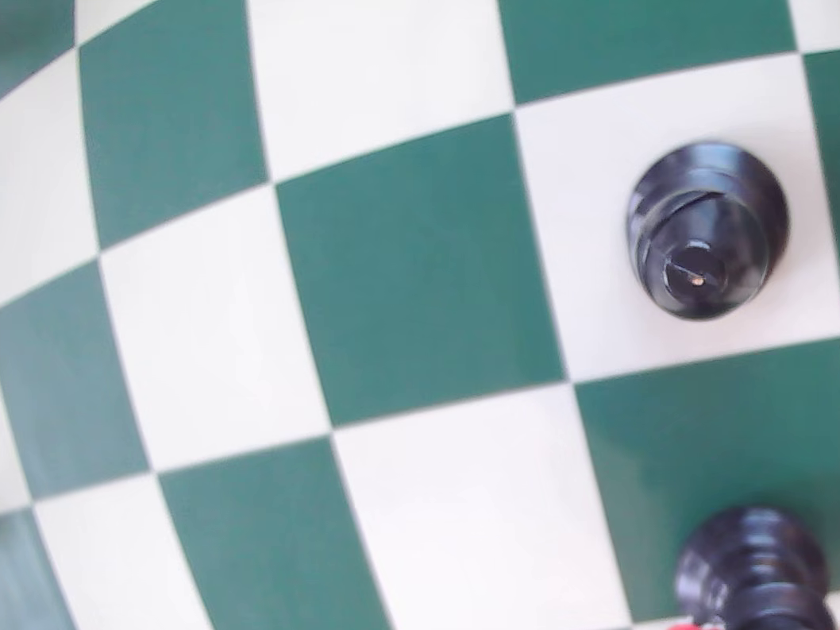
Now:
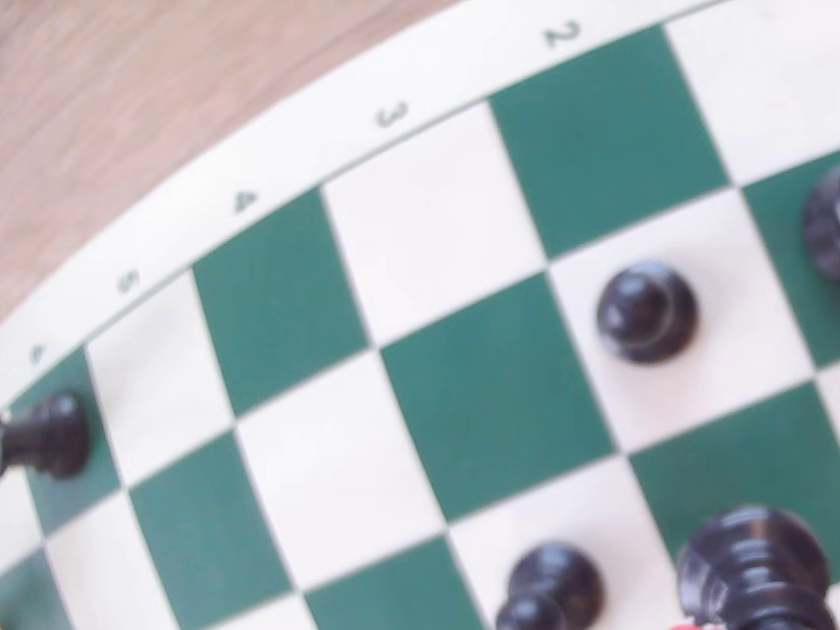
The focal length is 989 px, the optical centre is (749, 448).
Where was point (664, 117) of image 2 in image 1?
out of view
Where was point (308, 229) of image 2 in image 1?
out of view
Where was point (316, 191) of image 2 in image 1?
out of view
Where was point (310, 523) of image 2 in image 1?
out of view
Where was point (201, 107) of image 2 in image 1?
out of view
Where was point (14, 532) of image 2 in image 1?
out of view
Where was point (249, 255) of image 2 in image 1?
out of view
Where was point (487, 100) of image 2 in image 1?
out of view
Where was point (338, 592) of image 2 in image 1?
out of view
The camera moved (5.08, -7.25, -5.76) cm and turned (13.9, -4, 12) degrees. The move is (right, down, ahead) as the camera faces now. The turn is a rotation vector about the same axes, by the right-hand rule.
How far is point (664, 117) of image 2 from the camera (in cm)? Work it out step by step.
Same point in image 1: out of view, so can't triangulate
Depth by eye ~ 17.4 cm
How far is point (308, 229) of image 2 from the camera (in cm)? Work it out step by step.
Same point in image 1: out of view, so can't triangulate
Depth by eye ~ 17.6 cm
